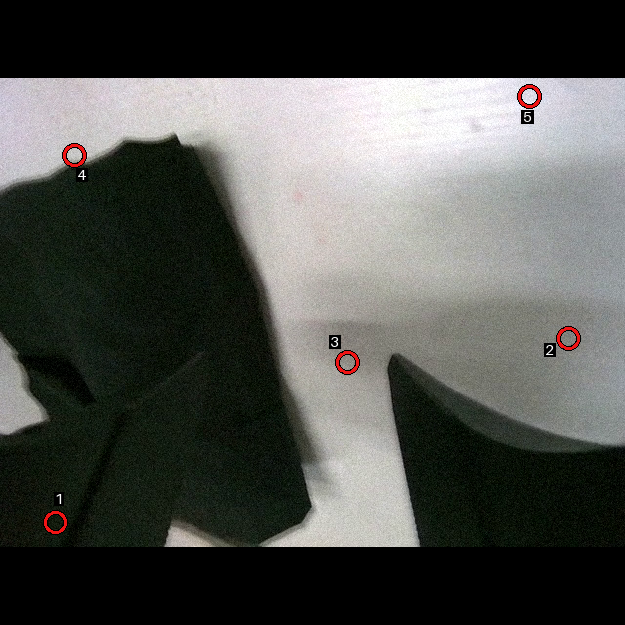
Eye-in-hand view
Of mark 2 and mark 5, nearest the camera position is mark 5.
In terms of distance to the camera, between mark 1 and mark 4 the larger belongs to mark 4.
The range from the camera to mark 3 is 20 cm.
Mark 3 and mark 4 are 20 cm apart.
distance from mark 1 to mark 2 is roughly 16 cm
